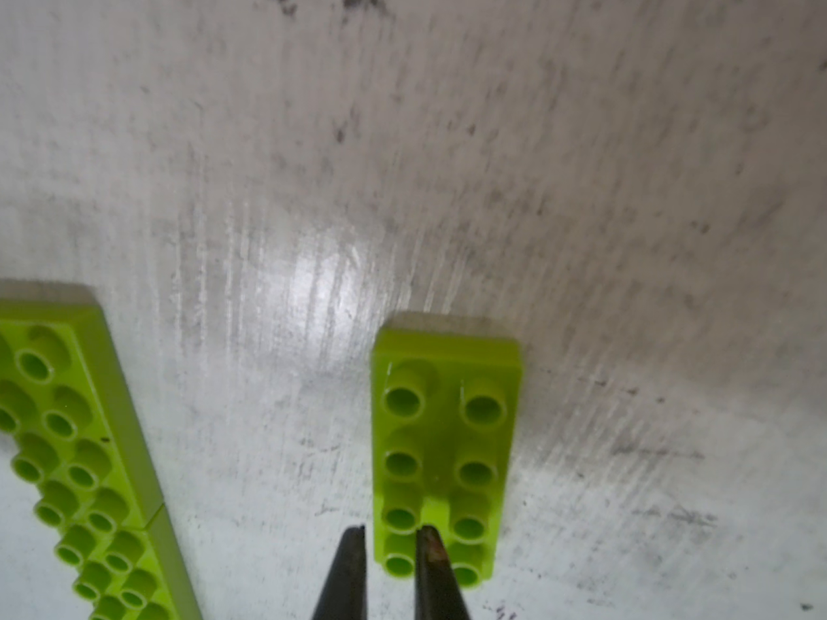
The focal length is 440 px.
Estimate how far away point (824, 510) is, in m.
0.11
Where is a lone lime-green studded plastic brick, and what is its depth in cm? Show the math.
Pixel: (445, 453)
Opposite edges: (372, 452), (508, 465)
Apparent size = √((508 - 372)² + (465 - 452)²) = 137 px
Real size ≈ 3.0 cm
Distance from the camera = focal length · real size / apparent size = 440 · 3.0 / 137 = 9.6 cm
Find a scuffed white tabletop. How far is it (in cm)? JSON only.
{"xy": [432, 126], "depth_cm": 8.3}
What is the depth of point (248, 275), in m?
0.10
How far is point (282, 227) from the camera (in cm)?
9.5
